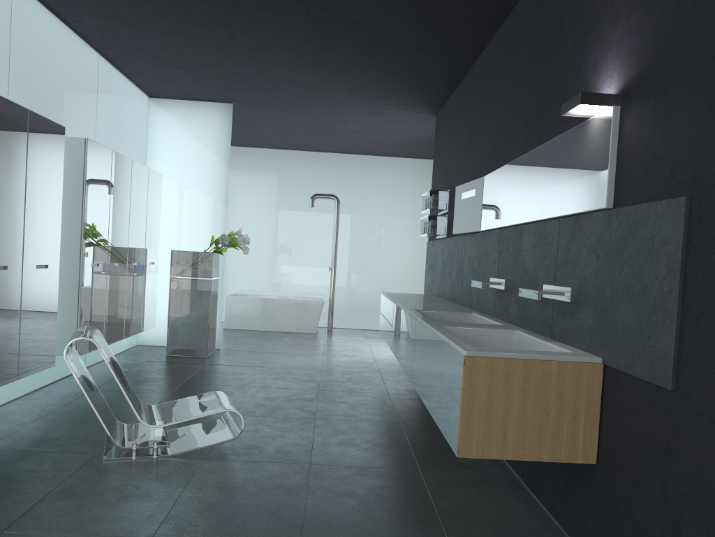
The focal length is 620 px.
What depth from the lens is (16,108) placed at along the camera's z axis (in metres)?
4.83

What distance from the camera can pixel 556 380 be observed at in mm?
3209

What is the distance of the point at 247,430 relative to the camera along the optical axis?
5316 millimetres

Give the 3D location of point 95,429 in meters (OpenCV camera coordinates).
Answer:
(-2.15, 1.21, 5.07)

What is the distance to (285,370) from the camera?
8152 mm

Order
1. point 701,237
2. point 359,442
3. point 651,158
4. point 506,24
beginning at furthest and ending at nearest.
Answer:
point 506,24 > point 359,442 > point 651,158 > point 701,237

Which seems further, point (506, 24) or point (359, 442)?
point (506, 24)

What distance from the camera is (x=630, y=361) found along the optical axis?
2.91m

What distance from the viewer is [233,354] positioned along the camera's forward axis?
9240 millimetres

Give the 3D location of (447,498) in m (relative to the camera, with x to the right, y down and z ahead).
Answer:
(0.59, 1.41, 4.04)

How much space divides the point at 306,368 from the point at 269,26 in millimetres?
4326

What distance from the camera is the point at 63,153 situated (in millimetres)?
5690

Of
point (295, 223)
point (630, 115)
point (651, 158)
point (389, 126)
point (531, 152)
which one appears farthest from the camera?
point (295, 223)

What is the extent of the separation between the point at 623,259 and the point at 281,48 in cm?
500

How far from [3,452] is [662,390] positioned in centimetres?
427

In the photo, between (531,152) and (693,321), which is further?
(531,152)

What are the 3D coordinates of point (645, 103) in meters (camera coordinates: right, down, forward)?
(1.38, -0.85, 2.96)

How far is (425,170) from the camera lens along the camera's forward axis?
13.4 m

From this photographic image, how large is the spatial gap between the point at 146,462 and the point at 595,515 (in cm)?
296

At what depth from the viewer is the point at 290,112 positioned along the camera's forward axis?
387 inches

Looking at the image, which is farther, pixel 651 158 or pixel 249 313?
pixel 249 313

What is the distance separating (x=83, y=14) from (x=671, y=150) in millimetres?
5760

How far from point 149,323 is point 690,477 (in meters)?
7.60
